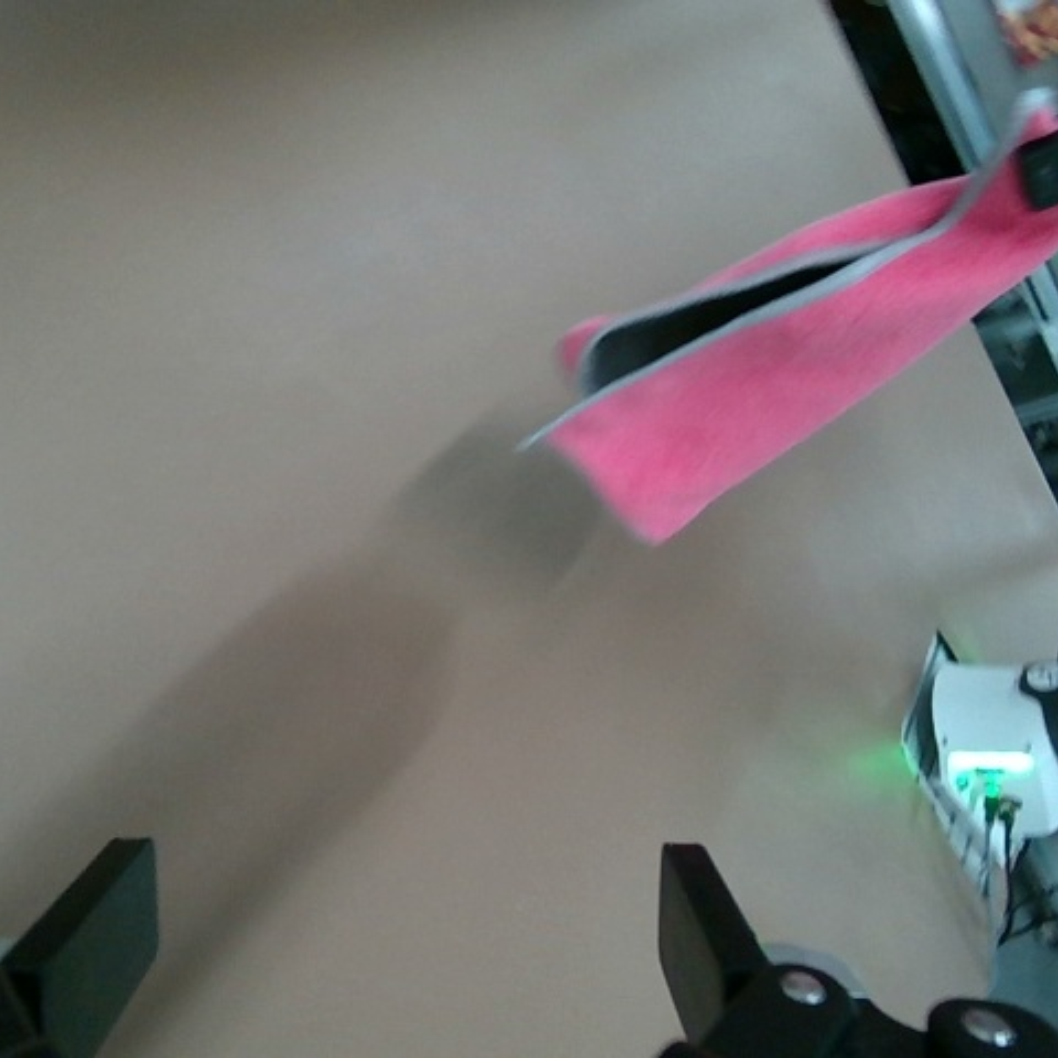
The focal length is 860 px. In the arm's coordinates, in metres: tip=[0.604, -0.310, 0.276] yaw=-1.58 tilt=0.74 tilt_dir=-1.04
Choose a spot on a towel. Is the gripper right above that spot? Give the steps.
Towel: at (706, 384)
Going straight down, the gripper lands at: (53, 815)
Gap right in the picture: about 0.223 m
Gap up in the picture: about 0.193 m
Picture right, in the arm's axes = (cos(yaw), sin(yaw)) = (cos(-1.58), sin(-1.58)) = (-0.009, -1.000)
Picture up, in the arm's axes = (-sin(yaw), cos(yaw)) = (1.000, -0.009)
Move = gap right * picture right + gap up * picture up = 0.223 * (-0.009, -1.000) + 0.193 * (1.000, -0.009) = (0.191, -0.225) m
Goal = tip + move = (0.604, -0.310) + (0.191, -0.225) = (0.795, -0.535) m
Length of the move = sqrt(0.191^2 + (-0.225)^2) = 0.295 m
Lined up (within 0.02 m)? 0.295 >= 0.02, so no
